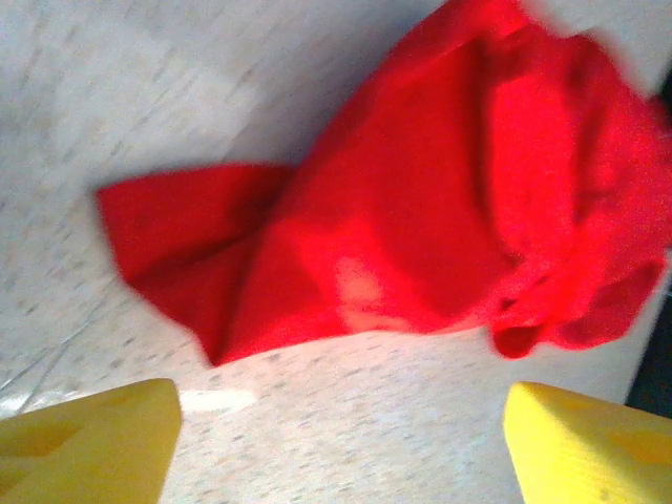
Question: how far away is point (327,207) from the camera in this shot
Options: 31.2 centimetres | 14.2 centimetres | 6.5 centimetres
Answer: 14.2 centimetres

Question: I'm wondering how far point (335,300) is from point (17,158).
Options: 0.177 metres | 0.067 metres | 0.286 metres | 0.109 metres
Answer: 0.109 metres

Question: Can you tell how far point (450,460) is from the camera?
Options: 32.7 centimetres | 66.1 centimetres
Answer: 32.7 centimetres

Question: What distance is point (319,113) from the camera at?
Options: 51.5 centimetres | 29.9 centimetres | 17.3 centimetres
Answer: 17.3 centimetres

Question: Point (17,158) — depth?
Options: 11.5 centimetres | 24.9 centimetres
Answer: 11.5 centimetres

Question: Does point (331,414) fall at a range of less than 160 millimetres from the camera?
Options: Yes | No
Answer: No

